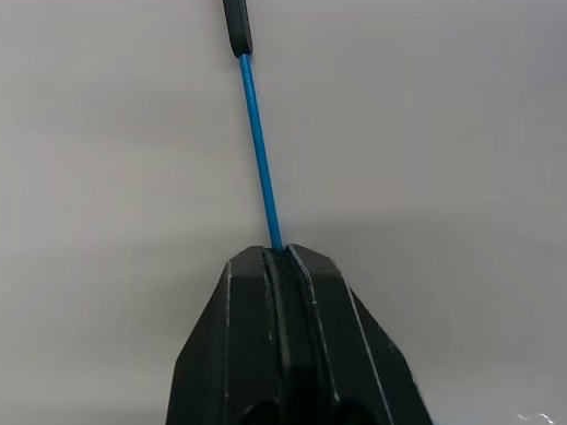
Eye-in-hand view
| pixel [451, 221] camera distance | 9.9 centimeters |
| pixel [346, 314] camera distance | 6.7 centimeters |
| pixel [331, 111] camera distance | 10.1 centimeters |
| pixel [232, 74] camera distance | 10.1 centimeters |
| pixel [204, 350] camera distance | 6.2 centimeters |
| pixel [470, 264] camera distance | 9.9 centimeters |
